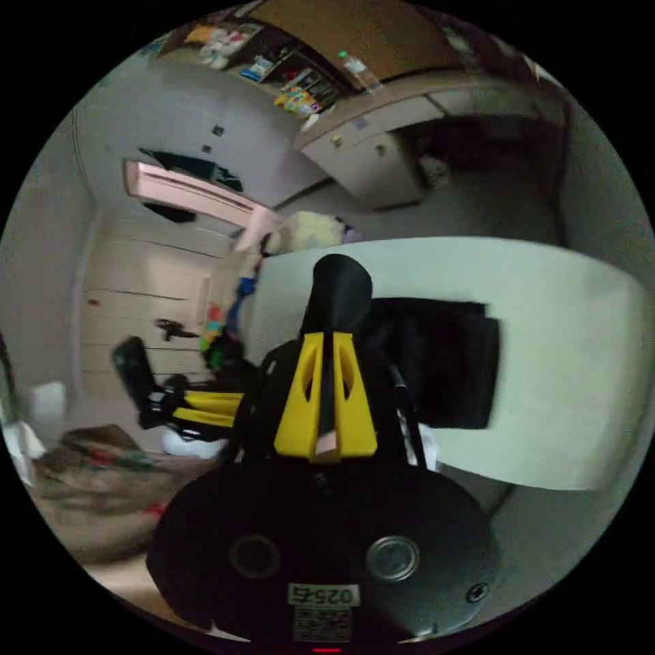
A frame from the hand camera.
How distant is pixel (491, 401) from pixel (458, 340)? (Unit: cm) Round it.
14
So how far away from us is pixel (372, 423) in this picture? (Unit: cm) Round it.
7
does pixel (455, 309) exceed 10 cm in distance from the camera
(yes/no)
yes
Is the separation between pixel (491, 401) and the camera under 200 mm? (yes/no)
no
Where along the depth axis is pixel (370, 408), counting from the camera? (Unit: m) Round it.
0.07
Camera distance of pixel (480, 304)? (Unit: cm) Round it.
31
